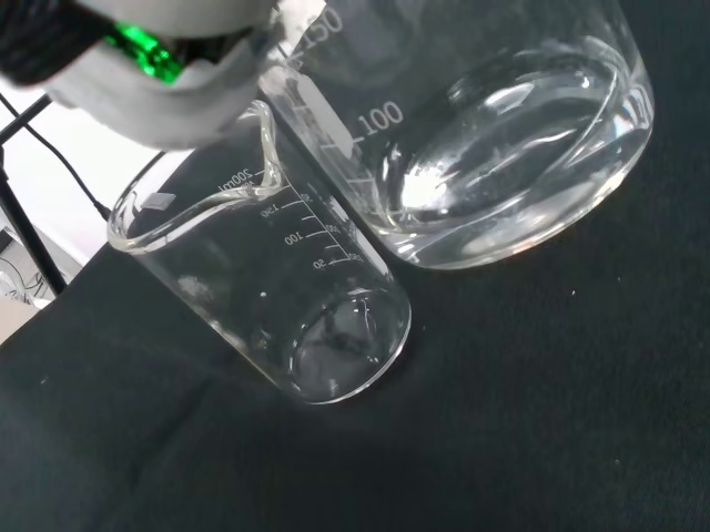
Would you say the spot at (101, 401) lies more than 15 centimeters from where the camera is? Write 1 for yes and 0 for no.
1
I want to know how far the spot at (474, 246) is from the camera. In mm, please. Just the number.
271
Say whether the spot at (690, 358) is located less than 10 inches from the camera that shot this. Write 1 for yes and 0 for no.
1
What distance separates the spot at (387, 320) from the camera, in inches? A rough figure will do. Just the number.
10
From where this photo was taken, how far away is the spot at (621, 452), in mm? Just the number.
181
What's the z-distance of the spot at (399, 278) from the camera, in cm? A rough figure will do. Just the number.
28
